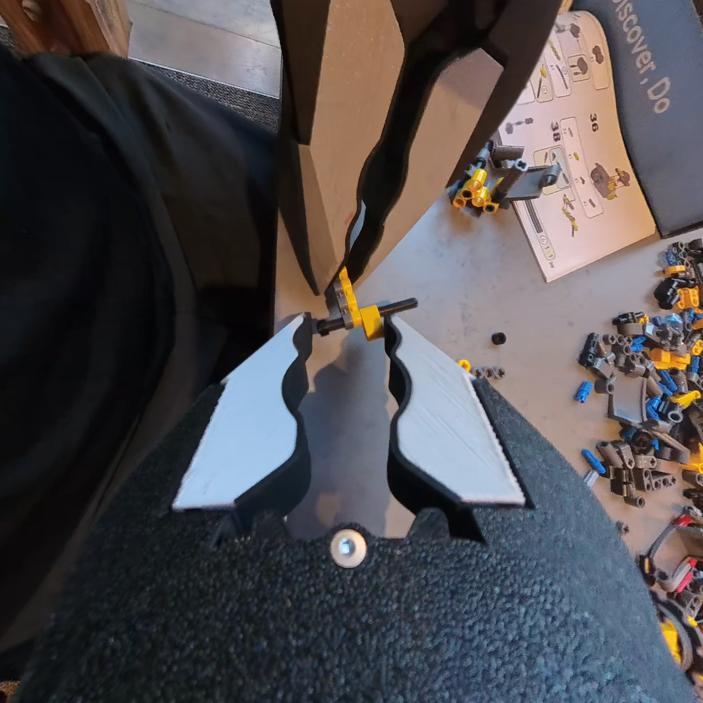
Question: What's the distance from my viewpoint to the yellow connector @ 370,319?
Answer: Somewhere near 13.8 cm.

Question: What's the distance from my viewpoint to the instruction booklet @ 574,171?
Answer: Somewhere near 22.1 cm.

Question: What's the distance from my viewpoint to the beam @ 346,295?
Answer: Somewhere near 14.1 cm.

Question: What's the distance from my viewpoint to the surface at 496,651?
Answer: Somewhere near 4.1 cm.

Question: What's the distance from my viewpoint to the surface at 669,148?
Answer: Somewhere near 22.2 cm.

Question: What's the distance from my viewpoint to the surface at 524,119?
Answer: Somewhere near 20.2 cm.

